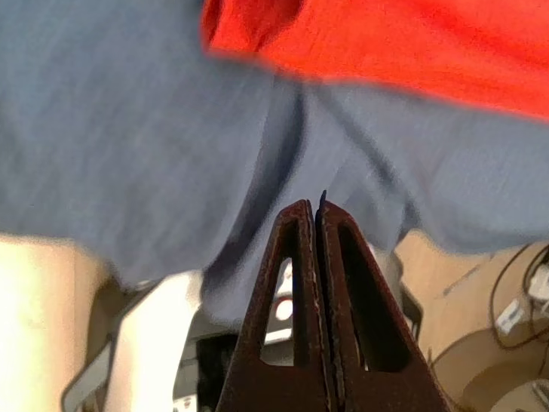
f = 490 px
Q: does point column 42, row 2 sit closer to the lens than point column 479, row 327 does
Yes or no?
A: Yes
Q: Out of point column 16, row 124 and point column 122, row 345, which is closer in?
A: Point column 16, row 124
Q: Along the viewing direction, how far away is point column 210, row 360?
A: About 71.5 centimetres
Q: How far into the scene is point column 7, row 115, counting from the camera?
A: About 18.1 centimetres
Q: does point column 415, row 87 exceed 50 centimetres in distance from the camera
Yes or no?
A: No
